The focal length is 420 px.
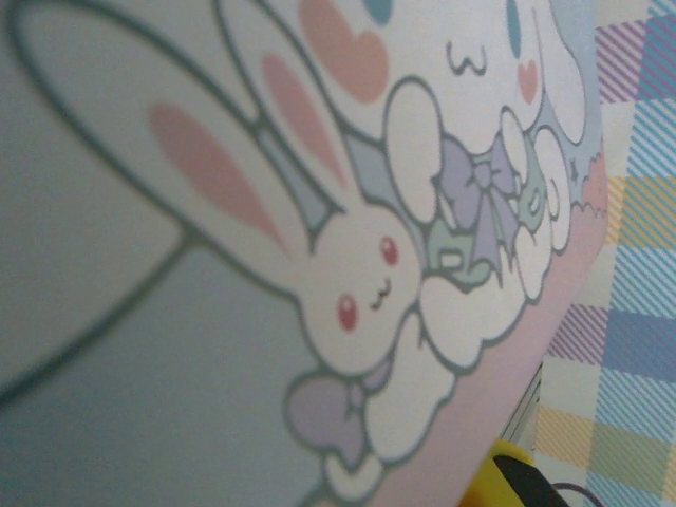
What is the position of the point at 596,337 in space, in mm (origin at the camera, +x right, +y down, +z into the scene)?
(367, 115, 570)

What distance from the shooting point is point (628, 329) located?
545 millimetres

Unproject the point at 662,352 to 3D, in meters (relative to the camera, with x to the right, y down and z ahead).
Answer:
(0.425, 0.125, 0.528)

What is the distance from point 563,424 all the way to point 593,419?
0.140 feet

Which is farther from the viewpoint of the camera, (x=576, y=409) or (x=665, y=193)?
(x=576, y=409)

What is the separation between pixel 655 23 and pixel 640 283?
304 millimetres

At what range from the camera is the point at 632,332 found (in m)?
0.54

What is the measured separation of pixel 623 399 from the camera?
568 mm

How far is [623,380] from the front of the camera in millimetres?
562

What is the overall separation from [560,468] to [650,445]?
0.444 ft

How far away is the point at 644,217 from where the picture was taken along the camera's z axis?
0.51 m

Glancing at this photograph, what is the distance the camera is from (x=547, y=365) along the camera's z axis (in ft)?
2.04

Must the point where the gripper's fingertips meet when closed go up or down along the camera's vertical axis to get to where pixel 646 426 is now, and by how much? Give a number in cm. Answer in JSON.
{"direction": "down", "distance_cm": 19.8}

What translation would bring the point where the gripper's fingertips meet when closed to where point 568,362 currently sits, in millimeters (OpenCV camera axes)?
(345, 122, 508)

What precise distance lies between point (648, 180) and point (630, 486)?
43.5 centimetres

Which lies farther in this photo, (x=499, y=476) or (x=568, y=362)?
(x=568, y=362)

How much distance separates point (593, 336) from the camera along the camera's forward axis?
57.3 centimetres

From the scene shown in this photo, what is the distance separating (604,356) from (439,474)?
0.64m

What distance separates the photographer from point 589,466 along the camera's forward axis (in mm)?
616

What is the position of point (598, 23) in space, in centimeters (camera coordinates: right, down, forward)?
(31.9, -27.7, 49.2)

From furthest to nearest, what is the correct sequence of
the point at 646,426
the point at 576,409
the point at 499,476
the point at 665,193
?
the point at 576,409 > the point at 646,426 > the point at 665,193 > the point at 499,476

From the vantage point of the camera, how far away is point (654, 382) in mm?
541

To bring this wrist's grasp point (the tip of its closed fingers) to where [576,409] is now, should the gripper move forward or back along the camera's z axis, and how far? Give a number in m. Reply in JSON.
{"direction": "forward", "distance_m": 0.517}

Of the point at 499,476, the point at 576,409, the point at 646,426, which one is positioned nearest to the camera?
the point at 499,476

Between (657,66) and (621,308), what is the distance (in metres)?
0.30

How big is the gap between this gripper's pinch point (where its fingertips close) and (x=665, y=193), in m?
0.57
